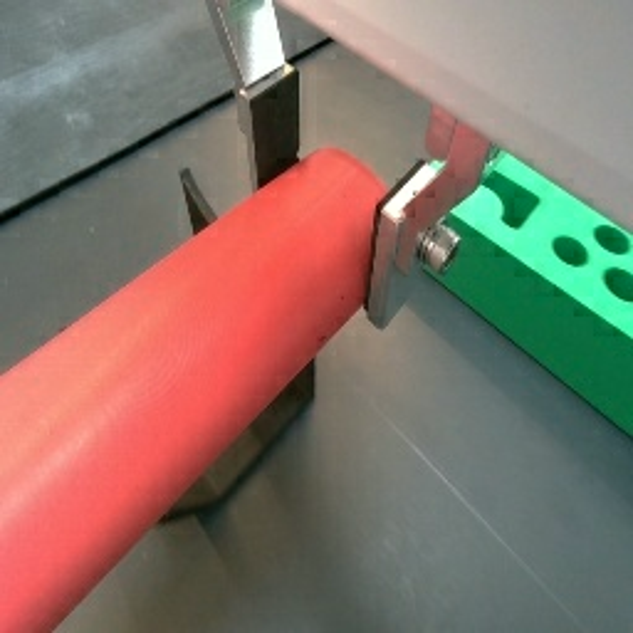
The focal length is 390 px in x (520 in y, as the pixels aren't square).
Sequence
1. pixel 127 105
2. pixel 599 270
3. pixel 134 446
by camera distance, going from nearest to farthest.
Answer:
pixel 134 446 → pixel 599 270 → pixel 127 105

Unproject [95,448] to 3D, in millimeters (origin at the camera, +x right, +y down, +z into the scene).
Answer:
(-57, 27, 103)

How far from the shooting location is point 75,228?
0.340 m

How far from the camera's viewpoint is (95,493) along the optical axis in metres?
0.102

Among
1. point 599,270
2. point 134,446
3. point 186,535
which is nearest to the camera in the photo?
point 134,446

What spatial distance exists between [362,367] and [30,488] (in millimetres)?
199

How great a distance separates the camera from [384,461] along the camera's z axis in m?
0.231

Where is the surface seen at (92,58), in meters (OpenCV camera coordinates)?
(-0.214, -0.192, 0.377)

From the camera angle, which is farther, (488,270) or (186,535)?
(488,270)

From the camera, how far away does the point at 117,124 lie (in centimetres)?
38.4

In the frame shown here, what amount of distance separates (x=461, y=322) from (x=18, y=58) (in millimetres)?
425

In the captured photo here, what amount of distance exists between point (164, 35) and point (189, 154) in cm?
10.9

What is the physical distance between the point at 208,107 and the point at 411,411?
344 millimetres

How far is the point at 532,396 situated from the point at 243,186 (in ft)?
0.889

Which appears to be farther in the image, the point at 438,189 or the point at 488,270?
the point at 488,270

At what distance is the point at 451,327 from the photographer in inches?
10.97

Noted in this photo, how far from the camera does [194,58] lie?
16.68 inches

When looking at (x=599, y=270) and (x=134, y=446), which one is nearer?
(x=134, y=446)

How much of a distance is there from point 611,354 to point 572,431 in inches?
1.65

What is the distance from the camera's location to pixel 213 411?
0.120 metres

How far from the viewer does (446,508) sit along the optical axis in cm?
21.7

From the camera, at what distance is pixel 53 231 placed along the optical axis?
33.8cm

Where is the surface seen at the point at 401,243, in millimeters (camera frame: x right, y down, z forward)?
(30, -17, 123)
